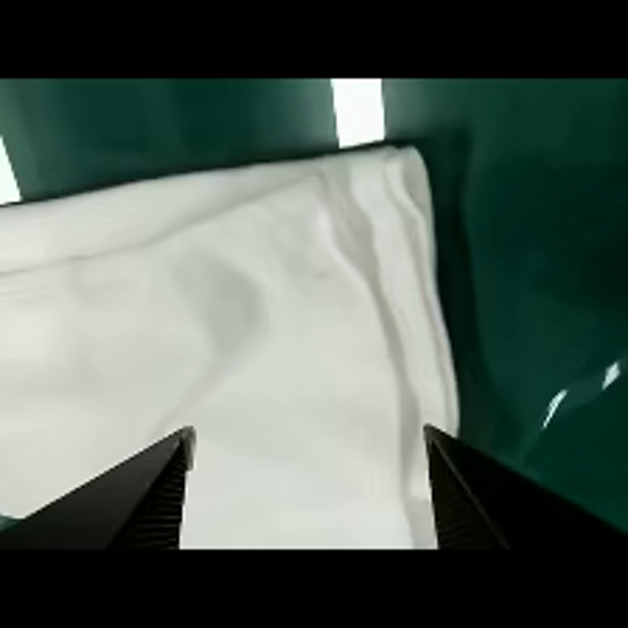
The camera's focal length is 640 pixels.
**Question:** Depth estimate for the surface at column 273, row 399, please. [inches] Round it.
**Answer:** I'd say 10 in.

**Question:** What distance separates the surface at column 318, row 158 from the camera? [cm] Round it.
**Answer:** Around 21 cm.

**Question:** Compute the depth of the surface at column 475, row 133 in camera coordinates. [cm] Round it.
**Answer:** About 18 cm from the camera.

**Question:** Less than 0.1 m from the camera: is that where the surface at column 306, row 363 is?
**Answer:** no

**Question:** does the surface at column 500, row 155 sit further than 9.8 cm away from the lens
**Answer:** yes

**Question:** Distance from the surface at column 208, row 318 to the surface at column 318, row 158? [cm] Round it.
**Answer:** Estimated: 8 cm.

